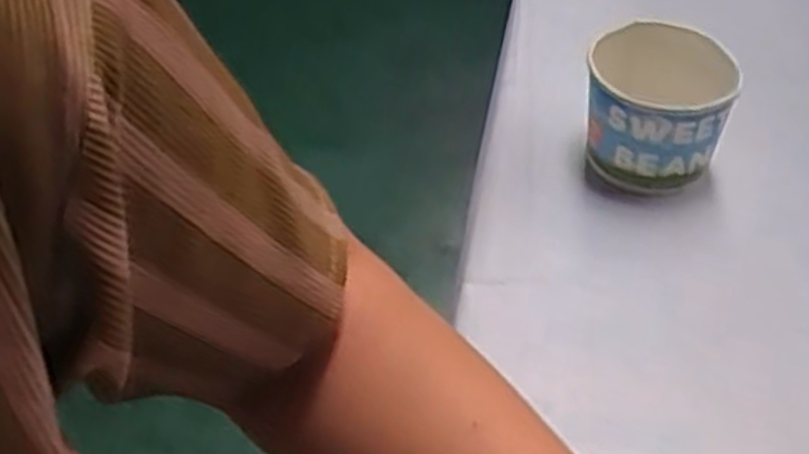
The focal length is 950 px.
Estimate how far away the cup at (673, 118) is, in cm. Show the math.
Edge pixels: (659, 21), (659, 194)
Real size ≈ 11.0 cm
Apparent size = 194 - 21 = 173 px
Distance = focal length × real size / apparent size = 950 × 11.0 / 173 = 60.4 cm
